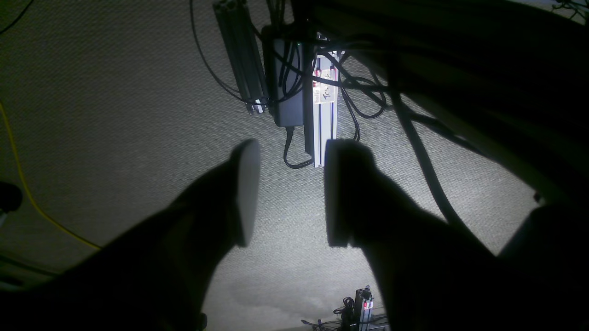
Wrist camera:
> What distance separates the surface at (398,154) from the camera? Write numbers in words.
Thirty-one inches.
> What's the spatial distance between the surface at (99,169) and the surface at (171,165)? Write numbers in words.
Eight inches.
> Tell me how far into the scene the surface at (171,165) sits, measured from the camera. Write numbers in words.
Twenty-nine inches.
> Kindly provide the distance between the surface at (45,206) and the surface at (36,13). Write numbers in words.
Twenty-three inches.
